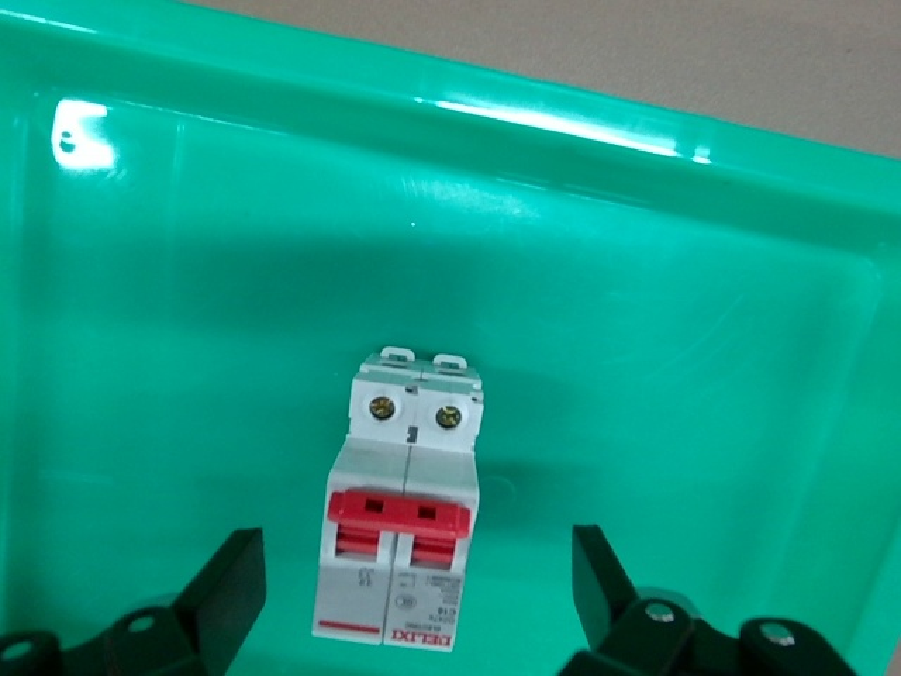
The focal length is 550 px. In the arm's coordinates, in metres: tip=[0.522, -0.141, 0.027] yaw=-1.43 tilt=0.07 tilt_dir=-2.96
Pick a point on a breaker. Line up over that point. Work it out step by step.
Breaker: at (397, 513)
Where the gripper would land: (417, 538)
Gap right in the picture ≈ -0.002 m
Gap up in the picture ≈ 0.029 m
Picture right, in the arm's axes = (cos(yaw), sin(yaw)) = (cos(-1.43), sin(-1.43)) = (0.140, -0.990)
Picture up, in the arm's axes = (-sin(yaw), cos(yaw)) = (0.990, 0.140)
Move = gap right × picture right + gap up × picture up = -0.002 × (0.140, -0.990) + 0.029 × (0.990, 0.140) = (0.028, 0.006) m
Goal = tip + move = (0.522, -0.141) + (0.028, 0.006) = (0.550, -0.135) m
Distance to move = √(0.028² + 0.006²) = 0.029 m
Already lined up (within 0.02 m)? 0.029 ≥ 0.02, so no
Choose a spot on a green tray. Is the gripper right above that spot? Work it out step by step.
Green tray: at (634, 282)
Where the gripper would land: (417, 538)
Gap right in the picture ≈ 0.071 m
Gap up in the picture ≈ 0.074 m
Picture right, in the arm's axes = (cos(yaw), sin(yaw)) = (cos(-1.43), sin(-1.43)) = (0.140, -0.990)
Picture up, in the arm's axes = (-sin(yaw), cos(yaw)) = (0.990, 0.140)
Move = gap right × picture right + gap up × picture up = 0.071 × (0.140, -0.990) + 0.074 × (0.990, 0.140) = (0.083, -0.060) m
Goal = tip + move = (0.522, -0.141) + (0.083, -0.060) = (0.605, -0.201) m
Distance to move = √(0.083² + (-0.060)²) = 0.102 m
Lined up (within 0.02 m)? 0.102 ≥ 0.02, so no
